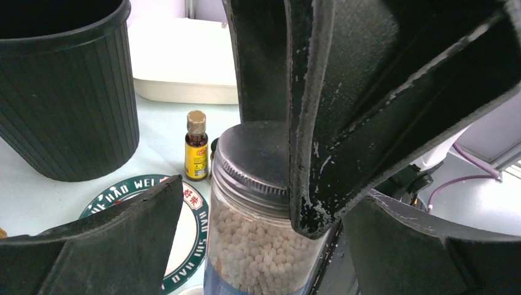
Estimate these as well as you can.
(1) In the camera's frame, with x right, y down, z forward, what is the (x, y, z) position of the yellow-label bottle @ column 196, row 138 in centimeters?
Solution: (-10.3, -1.5, 41.3)
(2) camera frame is x right, y down, z forward. where is the dark-lidded jar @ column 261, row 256, in centimeters?
Solution: (0.0, 4.4, 10.7)
